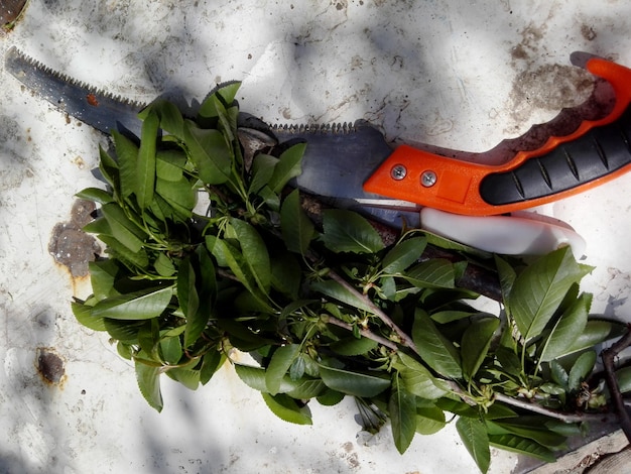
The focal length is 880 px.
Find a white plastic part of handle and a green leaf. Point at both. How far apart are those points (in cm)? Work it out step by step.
White plastic part of handle: pixel (503, 232), depth ≈ 64.8 cm
Green leaf: pixel (146, 160), depth ≈ 65.8 cm
Difference in the image plane ≈ 27.1 cm
Depth difference = 65.8 - 64.8 = 1.0 cm
Total distance = sqrt(difference in the image plane^2 + depth difference^2) = sqrt(27.1^2 + 1.0^2) = 27.1 cm
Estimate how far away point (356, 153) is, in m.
0.68
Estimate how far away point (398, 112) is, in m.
0.69
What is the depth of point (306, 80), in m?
0.71
